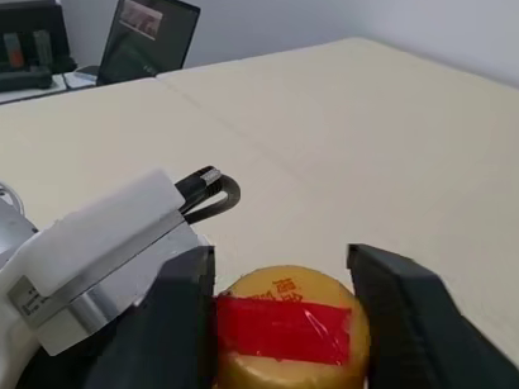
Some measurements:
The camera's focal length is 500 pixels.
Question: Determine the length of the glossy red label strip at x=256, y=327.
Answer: 2.2 centimetres

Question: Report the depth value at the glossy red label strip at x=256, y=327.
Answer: 8.4 centimetres

